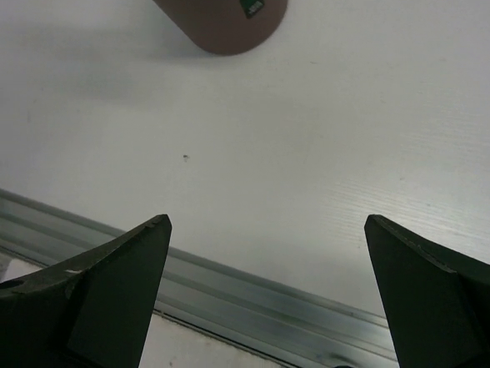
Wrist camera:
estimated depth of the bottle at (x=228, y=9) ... 360 millimetres
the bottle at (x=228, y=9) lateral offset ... 42 millimetres to the left
